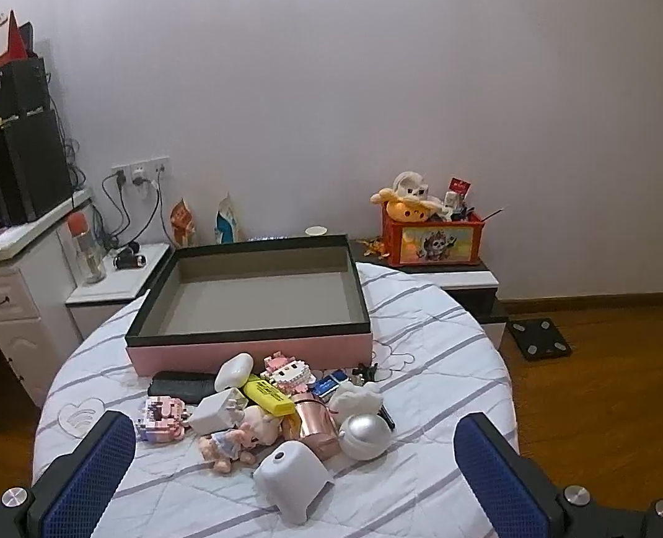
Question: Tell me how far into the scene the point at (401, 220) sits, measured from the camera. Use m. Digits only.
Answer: 1.19

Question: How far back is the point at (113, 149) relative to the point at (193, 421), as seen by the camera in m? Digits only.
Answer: 0.92

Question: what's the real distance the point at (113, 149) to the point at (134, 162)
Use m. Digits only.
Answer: 0.11

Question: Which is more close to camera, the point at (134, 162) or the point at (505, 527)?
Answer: point at (505, 527)

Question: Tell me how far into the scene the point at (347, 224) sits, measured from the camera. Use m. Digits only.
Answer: 1.47

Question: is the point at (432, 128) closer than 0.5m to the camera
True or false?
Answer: False

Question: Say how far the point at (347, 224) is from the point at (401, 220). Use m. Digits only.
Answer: 0.32

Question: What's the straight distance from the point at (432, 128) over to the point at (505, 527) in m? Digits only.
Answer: 1.41

